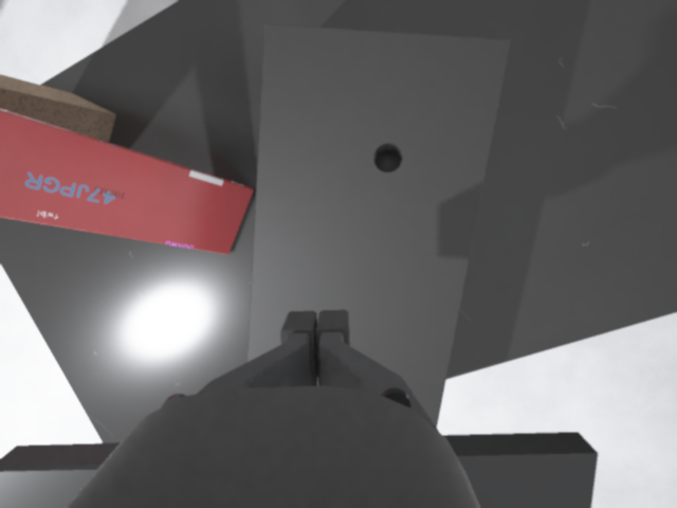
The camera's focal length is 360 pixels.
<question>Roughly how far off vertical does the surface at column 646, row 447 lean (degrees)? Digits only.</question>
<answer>90</answer>
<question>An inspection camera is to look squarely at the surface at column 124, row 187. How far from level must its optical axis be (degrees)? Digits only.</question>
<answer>44</answer>
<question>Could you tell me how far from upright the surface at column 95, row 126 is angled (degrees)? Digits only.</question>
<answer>0</answer>
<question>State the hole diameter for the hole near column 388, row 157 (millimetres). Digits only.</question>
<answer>13</answer>
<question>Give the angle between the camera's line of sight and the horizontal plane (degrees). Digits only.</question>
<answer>76</answer>
